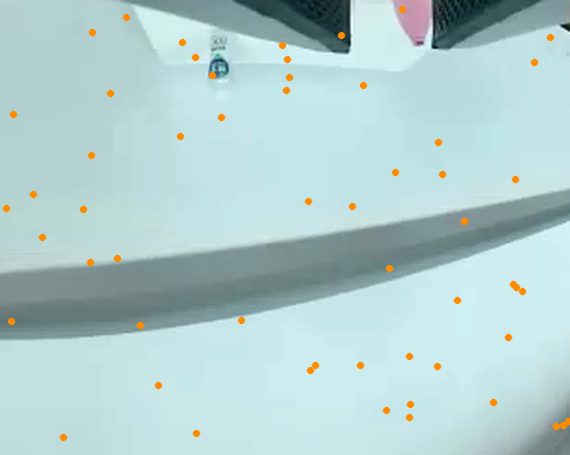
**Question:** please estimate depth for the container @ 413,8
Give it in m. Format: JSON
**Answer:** {"result_m": 0.419}

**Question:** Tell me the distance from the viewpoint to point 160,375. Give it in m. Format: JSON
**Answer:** {"result_m": 0.790}

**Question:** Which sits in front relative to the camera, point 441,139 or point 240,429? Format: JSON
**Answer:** {"result": "point 240,429"}

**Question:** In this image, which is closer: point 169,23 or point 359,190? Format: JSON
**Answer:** {"result": "point 169,23"}

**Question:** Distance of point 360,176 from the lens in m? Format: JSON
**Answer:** {"result_m": 0.984}

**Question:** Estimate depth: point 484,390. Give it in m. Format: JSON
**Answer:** {"result_m": 0.974}

